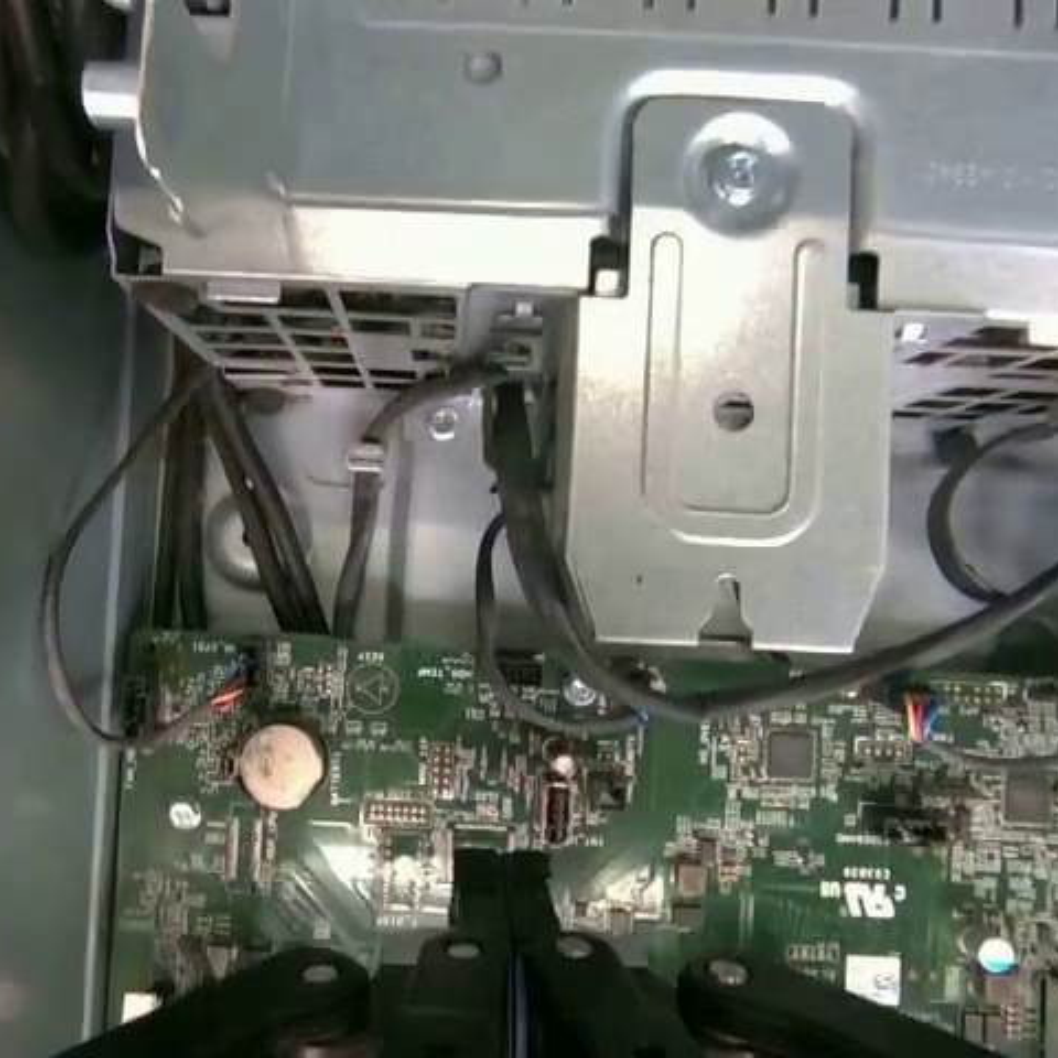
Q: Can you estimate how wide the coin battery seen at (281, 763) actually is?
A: 2.0 centimetres
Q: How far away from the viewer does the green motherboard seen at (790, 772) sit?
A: 21.1 centimetres
